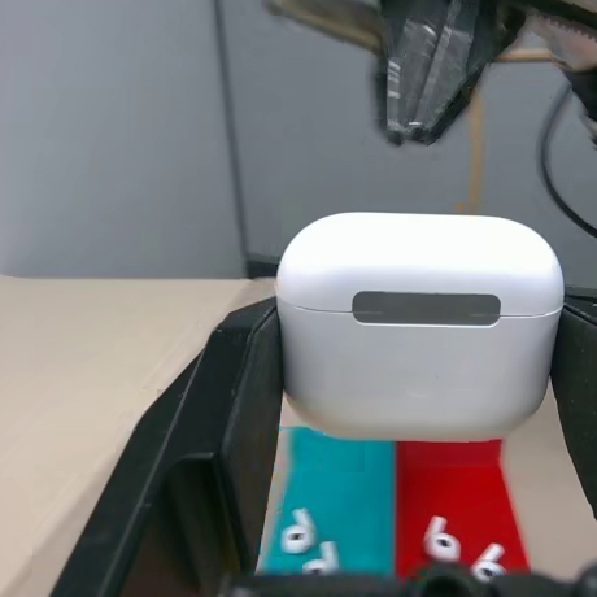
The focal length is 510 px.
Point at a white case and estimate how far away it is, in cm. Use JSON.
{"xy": [421, 317], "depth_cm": 8.7}
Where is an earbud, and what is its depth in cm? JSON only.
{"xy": [300, 537], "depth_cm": 30.0}
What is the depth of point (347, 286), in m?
0.085
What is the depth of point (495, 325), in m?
0.087
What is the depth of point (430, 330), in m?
0.087
